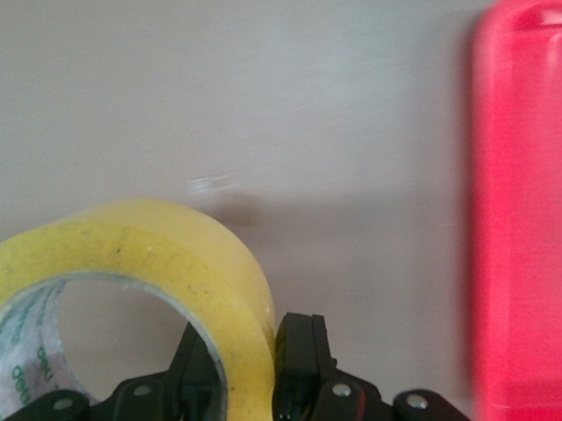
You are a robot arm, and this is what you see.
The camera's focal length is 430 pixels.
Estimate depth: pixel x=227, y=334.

About 12 centimeters.

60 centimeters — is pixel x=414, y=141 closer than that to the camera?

Yes.

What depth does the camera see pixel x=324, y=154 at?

About 30 centimeters.

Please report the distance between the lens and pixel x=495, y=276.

About 29 centimeters.

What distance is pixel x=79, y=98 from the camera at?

About 30 centimeters.

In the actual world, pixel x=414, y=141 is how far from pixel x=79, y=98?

About 24 centimeters.

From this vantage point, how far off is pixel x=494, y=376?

About 31 centimeters.

